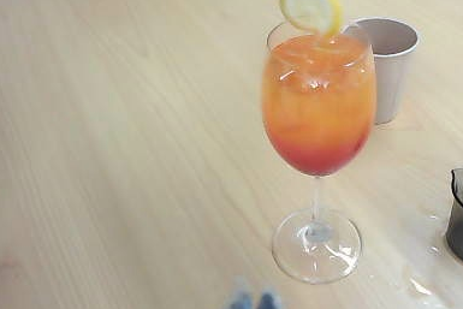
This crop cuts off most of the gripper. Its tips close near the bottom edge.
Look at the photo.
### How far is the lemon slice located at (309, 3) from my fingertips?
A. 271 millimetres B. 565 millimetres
A

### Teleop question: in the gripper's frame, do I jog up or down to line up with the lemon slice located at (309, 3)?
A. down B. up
A

